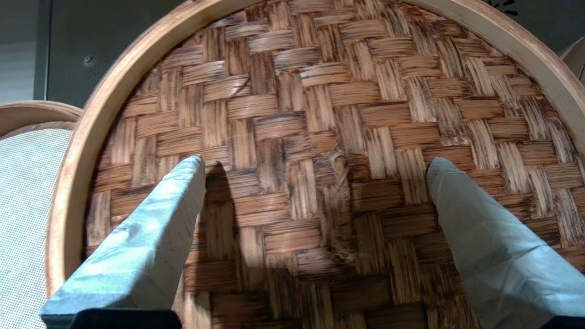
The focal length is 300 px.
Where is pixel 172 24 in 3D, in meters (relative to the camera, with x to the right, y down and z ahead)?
(-0.061, -0.072, 0.150)

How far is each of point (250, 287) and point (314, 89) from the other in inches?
3.63

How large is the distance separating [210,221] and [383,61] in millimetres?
112

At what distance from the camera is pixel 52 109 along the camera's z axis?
289 millimetres

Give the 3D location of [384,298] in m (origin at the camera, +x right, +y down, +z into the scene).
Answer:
(0.036, 0.052, 0.116)

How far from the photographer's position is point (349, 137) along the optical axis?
13.3cm

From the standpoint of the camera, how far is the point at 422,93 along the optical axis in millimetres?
140

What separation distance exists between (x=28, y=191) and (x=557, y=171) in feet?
1.41

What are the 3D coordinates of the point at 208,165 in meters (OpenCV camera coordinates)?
(-0.039, 0.000, 0.135)

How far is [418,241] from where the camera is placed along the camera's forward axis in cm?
12.1

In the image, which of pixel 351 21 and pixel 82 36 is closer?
pixel 351 21

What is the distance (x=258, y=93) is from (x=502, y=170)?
117 millimetres

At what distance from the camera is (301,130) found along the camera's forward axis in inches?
5.31

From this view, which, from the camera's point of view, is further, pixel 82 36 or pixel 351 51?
pixel 82 36

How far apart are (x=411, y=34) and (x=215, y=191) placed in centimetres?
12.5

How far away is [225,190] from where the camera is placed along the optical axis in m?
0.13

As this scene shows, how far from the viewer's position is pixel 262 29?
0.16 m

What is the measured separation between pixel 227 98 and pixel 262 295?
0.296ft

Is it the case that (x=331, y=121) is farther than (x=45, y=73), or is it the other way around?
(x=45, y=73)

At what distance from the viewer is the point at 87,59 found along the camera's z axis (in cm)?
43.5

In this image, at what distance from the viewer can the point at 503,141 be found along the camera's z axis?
0.446 feet
